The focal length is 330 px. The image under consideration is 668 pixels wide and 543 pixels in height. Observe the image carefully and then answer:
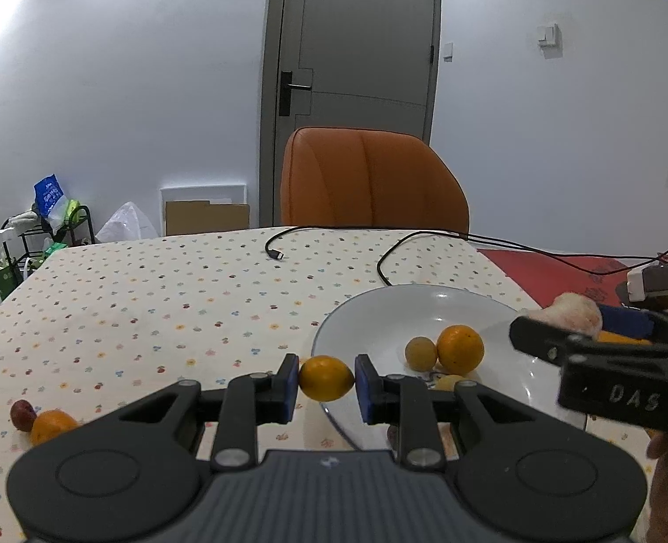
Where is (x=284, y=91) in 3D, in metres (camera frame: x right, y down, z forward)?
(-0.235, -0.865, 1.390)

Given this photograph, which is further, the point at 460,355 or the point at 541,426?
the point at 460,355

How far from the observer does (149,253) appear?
0.402 metres

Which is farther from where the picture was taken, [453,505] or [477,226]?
[477,226]

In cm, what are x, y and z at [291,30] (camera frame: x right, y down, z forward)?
(-19.7, -115.4, 125.1)

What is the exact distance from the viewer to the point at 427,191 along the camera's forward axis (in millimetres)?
713

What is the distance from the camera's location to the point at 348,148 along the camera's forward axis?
64.2cm

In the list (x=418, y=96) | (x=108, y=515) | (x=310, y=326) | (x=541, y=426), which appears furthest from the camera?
(x=418, y=96)

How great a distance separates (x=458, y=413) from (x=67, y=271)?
18.95 inches

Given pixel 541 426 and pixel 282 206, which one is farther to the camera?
pixel 282 206

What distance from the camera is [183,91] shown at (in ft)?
4.229

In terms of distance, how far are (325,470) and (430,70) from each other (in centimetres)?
184.0

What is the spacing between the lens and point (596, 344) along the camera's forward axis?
0.101 m

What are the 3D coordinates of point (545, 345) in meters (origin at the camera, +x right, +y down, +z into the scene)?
(0.106, 0.036, 0.136)

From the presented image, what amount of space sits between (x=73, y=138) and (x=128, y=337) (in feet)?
5.680

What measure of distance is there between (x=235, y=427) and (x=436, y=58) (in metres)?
1.860

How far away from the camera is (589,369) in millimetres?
87

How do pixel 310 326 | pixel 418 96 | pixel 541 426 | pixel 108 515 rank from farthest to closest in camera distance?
pixel 418 96 > pixel 310 326 > pixel 541 426 > pixel 108 515

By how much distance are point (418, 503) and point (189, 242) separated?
45.8 cm

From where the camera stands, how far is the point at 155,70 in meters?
1.201

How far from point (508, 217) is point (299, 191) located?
88.8 centimetres

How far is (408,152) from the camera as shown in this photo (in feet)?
2.291

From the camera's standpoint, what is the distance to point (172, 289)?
328 mm
